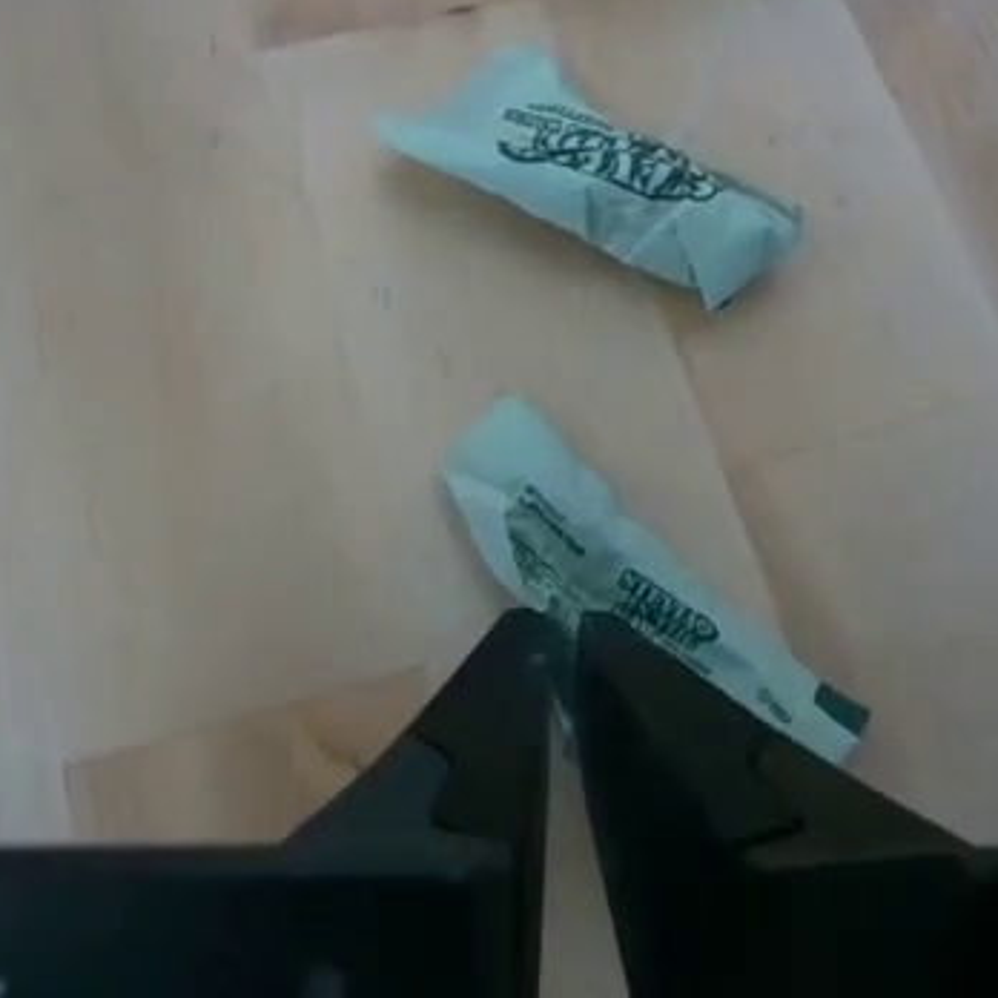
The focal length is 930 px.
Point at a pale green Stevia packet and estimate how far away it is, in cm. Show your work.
Position in the image: (517, 139)
Endpoints: (457, 95), (779, 259)
Size in pixels = √((779 - 457)² + (259 - 95)²) = 361 px
Actual size ≈ 5.1 cm
Distance from the camera = focal length · actual size / size in pixels = 930 · 5.1 / 361 = 13.1 cm
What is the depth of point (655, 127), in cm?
13.4
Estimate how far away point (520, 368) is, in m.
0.123
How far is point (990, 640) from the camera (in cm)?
11.5
